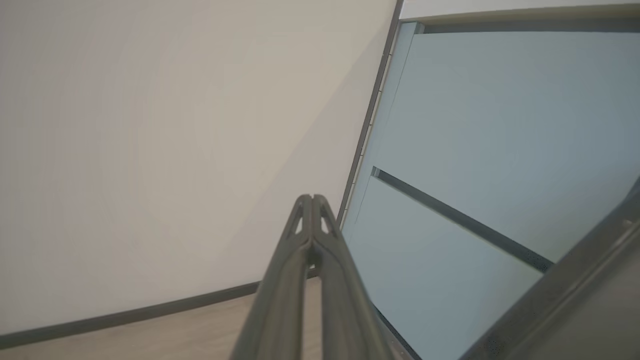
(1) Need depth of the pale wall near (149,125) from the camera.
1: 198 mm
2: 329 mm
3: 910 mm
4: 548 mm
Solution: 4: 548 mm
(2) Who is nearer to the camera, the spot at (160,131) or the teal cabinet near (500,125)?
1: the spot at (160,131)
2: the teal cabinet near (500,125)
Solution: 2: the teal cabinet near (500,125)
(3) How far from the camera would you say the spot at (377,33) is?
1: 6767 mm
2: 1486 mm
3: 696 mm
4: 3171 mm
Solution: 3: 696 mm
